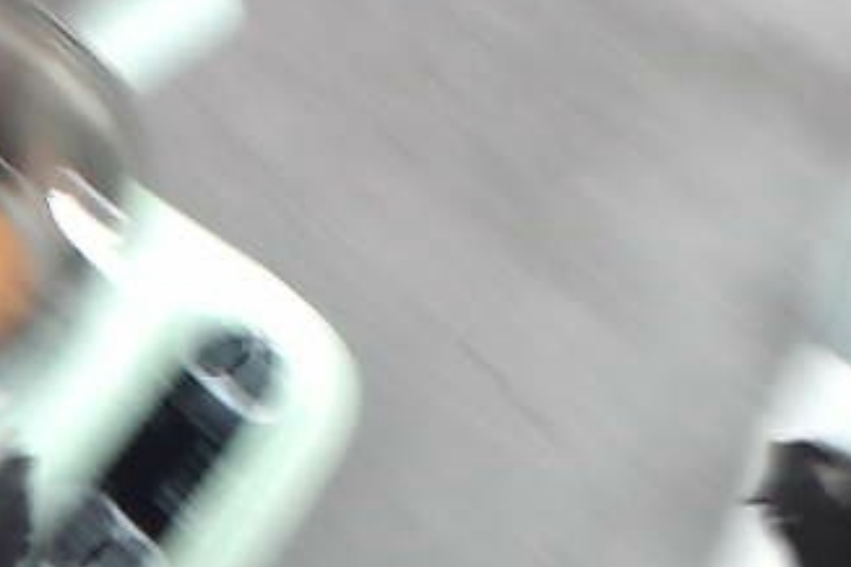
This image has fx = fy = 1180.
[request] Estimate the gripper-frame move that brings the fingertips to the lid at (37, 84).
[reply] 121 mm left, 29 mm down, 268 mm forward
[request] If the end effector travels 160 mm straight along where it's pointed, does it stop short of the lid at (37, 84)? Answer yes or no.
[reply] yes
